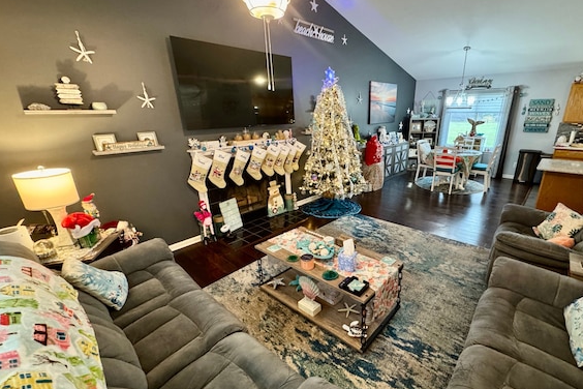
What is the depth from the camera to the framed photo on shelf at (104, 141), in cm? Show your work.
Opposite edges: (93, 141), (116, 141)
Actual size parallel to the image plane ≈ 21.6 cm
Apparent size = 116 - 93 = 23 px
Focal length ≈ 260 px
Distance from the camera = focal length · actual size / apparent size = 260 · 21.6 / 23 = 244.2 cm
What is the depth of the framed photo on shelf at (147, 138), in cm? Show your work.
Opposite edges: (137, 138), (157, 138)
Actual size parallel to the image plane ≈ 20.5 cm
Apparent size = 157 - 137 = 20 px
Distance from the camera = focal length · actual size / apparent size = 260 · 20.5 / 20 = 266.5 cm
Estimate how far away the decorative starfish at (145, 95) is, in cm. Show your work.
Opposite edges: (142, 81), (153, 108)
Actual size parallel to the image plane ≈ 28.9 cm
Apparent size = √((153 - 142)² + (108 - 81)²) = 29 px
Distance from the camera = focal length · actual size / apparent size = 260 · 28.9 / 29 = 259.1 cm
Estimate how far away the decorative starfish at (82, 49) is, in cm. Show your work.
Opposite edges: (75, 30), (92, 63)
Actual size parallel to the image plane ≈ 31.4 cm
Apparent size = √((92 - 75)² + (63 - 30)²) = 37 px
Distance from the camera = focal length · actual size / apparent size = 260 · 31.4 / 37 = 220.6 cm
